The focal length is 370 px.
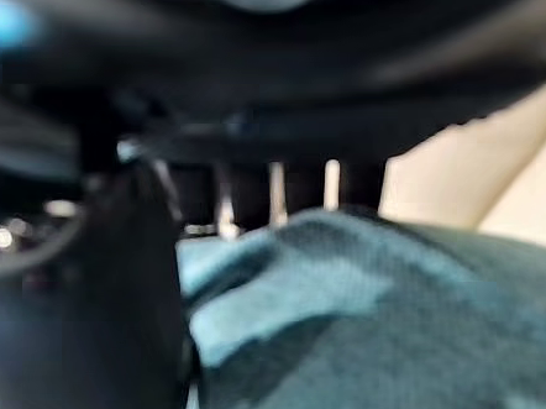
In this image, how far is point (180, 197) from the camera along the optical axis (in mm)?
114

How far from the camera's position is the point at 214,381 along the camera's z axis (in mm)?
87

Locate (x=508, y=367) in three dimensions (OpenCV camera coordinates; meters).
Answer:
(0.050, 0.035, 0.074)

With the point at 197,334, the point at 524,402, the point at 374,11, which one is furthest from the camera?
the point at 197,334

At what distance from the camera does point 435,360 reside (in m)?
0.078

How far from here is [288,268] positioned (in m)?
0.099

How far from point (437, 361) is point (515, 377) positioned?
1.6 centimetres

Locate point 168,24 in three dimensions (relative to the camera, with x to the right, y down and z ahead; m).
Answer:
(-0.012, -0.021, 0.047)

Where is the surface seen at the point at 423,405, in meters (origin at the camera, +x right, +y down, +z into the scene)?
(0.032, 0.042, 0.074)

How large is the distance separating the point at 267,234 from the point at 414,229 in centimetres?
4.0

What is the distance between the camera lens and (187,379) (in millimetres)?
79

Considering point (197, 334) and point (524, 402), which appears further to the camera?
point (197, 334)

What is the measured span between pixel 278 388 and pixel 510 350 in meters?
0.052

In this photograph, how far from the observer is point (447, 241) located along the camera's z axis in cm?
9.4

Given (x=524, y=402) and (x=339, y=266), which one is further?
(x=339, y=266)

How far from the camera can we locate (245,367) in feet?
0.284

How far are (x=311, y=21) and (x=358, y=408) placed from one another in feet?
0.240

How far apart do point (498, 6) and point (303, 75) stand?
2.7cm

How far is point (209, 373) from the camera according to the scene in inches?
3.46

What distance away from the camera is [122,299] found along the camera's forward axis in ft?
0.199

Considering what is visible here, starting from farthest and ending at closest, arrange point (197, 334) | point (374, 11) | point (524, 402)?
point (197, 334)
point (524, 402)
point (374, 11)

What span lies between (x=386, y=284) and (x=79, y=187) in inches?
2.73
